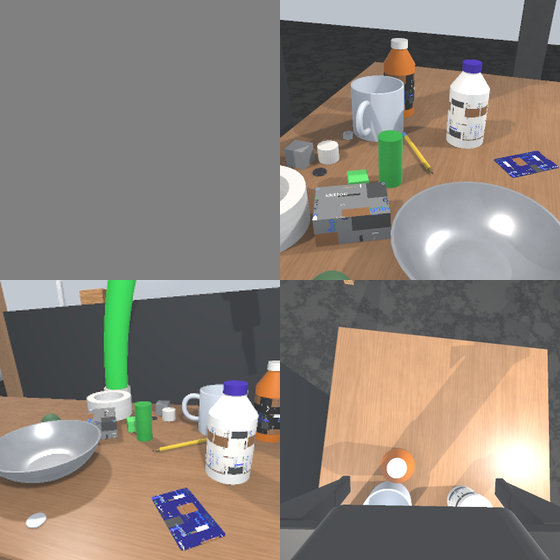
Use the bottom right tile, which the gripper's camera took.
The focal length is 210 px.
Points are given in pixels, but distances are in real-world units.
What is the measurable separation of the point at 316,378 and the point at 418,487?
1105 millimetres

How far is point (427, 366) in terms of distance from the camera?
489mm

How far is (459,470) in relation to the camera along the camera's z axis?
1.521ft

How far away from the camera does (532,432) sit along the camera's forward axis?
1.601 ft

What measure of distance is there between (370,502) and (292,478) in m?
0.647

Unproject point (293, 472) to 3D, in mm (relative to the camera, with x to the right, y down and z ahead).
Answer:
(-541, 226, 908)

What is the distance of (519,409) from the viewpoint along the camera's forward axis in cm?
49.3

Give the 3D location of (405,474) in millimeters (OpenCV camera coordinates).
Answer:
(-23, 88, 340)

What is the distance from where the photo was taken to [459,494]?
39.9 centimetres

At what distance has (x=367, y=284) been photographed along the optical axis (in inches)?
54.43

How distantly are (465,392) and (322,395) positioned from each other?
925 millimetres

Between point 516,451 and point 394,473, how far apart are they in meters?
0.307

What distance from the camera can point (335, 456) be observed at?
1.468 feet

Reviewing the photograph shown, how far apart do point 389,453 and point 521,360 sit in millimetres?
392

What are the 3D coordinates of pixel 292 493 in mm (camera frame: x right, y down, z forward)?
(-548, 318, 916)

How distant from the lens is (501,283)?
1.462 metres

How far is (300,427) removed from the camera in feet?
3.097
